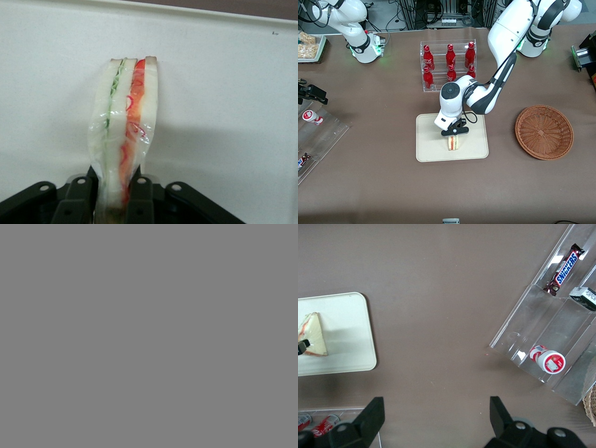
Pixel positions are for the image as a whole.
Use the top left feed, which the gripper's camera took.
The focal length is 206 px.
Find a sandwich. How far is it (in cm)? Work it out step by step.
Location: (124, 128)
Opposite edges: (87, 133), (150, 144)
Size in the image = √((150 - 87)² + (144 - 133)²) = 64 px
Physical size ≈ 4.4 cm
Distance = focal length × physical size / size in the image = 206 × 4.4 / 64 = 14.2 cm
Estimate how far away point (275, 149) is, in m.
0.211
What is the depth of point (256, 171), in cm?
21.1
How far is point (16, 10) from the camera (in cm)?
20.5
